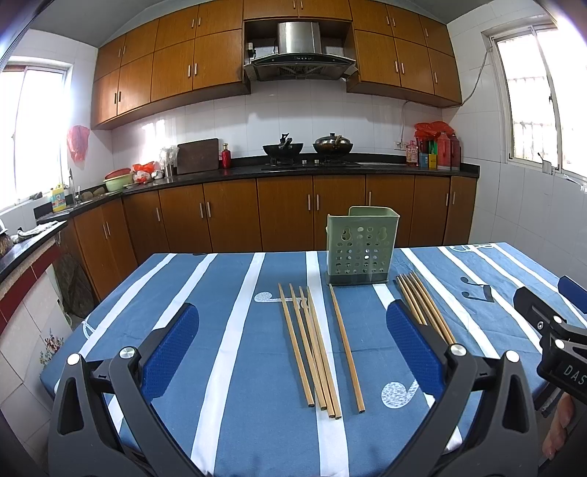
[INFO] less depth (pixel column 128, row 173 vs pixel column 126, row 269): Pixel column 126, row 269
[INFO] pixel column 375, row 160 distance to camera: 6 ft
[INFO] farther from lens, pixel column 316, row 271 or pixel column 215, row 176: Pixel column 215, row 176
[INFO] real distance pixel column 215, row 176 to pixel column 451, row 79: 8 ft
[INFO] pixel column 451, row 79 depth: 4 ft
